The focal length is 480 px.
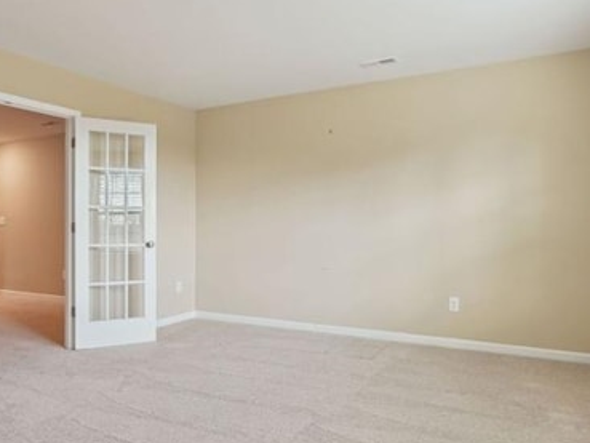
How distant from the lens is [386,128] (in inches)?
188

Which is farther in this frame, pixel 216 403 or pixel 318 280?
pixel 318 280

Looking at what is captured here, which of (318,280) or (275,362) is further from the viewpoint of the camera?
(318,280)

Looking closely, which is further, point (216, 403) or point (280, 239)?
point (280, 239)

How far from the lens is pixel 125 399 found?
312cm

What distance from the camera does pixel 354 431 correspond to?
2.75m

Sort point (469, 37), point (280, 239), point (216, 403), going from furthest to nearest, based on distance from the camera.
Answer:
point (280, 239) → point (469, 37) → point (216, 403)

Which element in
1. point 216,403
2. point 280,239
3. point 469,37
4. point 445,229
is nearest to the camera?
point 216,403

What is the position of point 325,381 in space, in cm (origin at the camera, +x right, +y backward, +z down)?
(21, -356, 116)

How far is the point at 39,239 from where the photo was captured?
23.6ft

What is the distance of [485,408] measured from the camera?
3.10 metres

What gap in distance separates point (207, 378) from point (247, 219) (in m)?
2.25

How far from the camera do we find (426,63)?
168 inches

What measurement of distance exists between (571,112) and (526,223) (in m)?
0.97

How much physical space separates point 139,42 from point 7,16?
90 cm

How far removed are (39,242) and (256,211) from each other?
394 cm

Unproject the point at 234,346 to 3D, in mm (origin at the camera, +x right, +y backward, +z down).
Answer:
(-579, -4489, 1159)

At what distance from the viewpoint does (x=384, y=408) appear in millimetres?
3079

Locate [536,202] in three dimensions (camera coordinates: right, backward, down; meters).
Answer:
(2.04, -4.18, -0.17)

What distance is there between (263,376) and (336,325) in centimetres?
155

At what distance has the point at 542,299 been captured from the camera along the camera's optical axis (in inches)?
165

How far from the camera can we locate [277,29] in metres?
3.43

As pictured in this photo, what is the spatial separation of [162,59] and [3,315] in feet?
13.0
